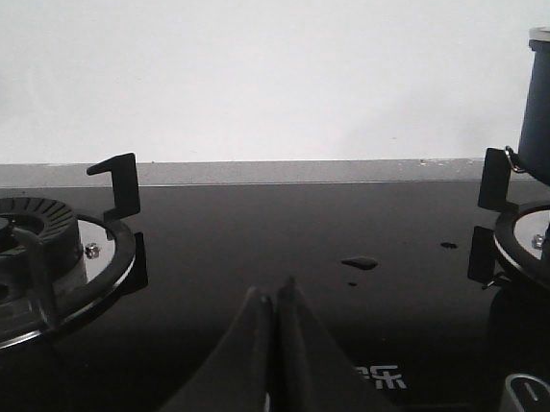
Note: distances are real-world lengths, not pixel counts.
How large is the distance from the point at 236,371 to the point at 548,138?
27.6cm

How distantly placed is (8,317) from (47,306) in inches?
0.99

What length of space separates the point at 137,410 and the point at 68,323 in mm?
85

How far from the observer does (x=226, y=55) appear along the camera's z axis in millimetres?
515

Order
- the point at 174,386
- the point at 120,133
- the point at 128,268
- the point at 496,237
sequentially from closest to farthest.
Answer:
1. the point at 174,386
2. the point at 128,268
3. the point at 496,237
4. the point at 120,133

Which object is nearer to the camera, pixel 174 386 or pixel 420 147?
pixel 174 386

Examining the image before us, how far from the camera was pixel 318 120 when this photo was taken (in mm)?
550

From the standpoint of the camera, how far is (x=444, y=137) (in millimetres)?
565

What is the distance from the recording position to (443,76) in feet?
1.76

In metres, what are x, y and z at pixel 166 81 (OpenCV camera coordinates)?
(-0.120, -0.139, 0.523)

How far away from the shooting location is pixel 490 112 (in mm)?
554

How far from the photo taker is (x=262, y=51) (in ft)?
1.70

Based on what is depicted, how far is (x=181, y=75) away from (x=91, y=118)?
114 mm

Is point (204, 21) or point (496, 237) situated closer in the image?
point (496, 237)

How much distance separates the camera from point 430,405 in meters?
0.22

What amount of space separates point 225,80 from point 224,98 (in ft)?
0.07

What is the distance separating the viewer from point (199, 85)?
20.73 inches

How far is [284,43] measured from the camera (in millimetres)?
515

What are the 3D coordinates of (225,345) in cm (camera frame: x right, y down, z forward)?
(-0.8, 2.4, 8.2)

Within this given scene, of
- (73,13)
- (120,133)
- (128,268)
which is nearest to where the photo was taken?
(128,268)

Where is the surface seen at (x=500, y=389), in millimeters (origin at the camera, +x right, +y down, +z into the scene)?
(104, 84, 224)

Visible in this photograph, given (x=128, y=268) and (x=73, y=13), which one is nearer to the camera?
(x=128, y=268)

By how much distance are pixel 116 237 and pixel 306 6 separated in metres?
0.32
